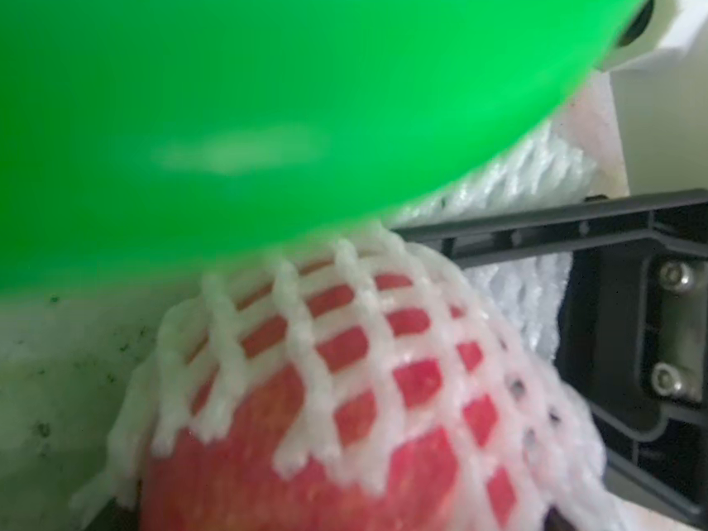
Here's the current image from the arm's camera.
Operator: From the camera's point of view, is the point at (x=448, y=286) more than 200 mm away? Write 1 for yes and 0 for no.
Robot: 0
Operator: Can you tell how far the point at (x=541, y=417) is from the camera? Roughly is fine.
Robot: 89 mm
Operator: need distance the point at (x=248, y=312) to the point at (x=448, y=286)
Roughly is fine.
Robot: 33 mm
Operator: Estimate the distance that separates the point at (x=239, y=508) and the point at (x=114, y=321). Roughly is fine.
Robot: 48 mm
Operator: At what distance from the camera does the point at (x=455, y=415) appear? Roughly is fine.
Robot: 81 mm
Operator: From the camera, how far is the point at (x=248, y=312)? Roughly is fine.
Robot: 87 mm
